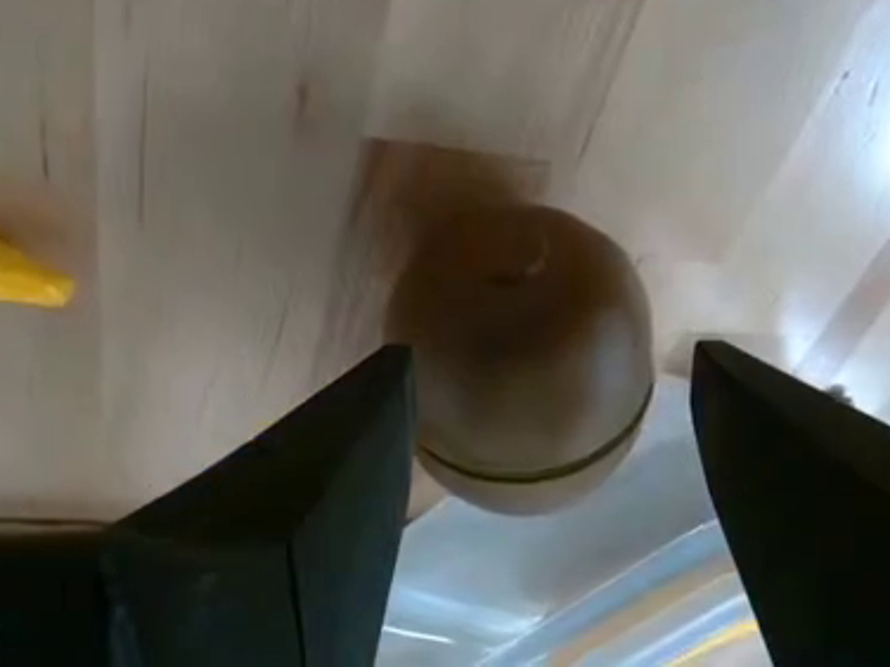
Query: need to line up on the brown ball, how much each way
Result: 0.006 m to the left, 0.002 m up
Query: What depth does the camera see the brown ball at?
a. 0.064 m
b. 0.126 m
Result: b.
